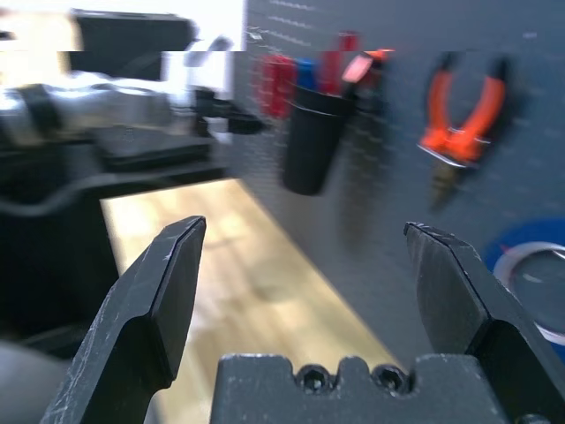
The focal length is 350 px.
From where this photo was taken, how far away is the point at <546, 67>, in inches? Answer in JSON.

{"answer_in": 10.0}

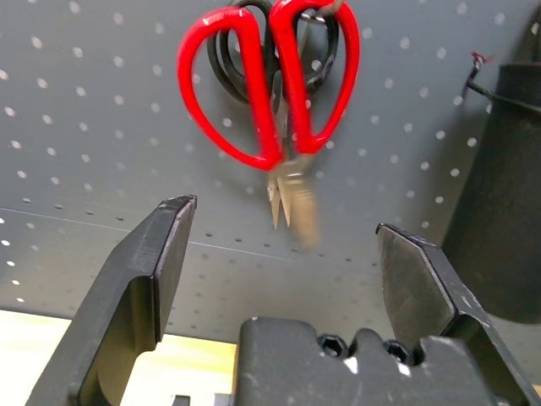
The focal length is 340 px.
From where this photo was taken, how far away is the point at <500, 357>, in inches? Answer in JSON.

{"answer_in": 2.7}

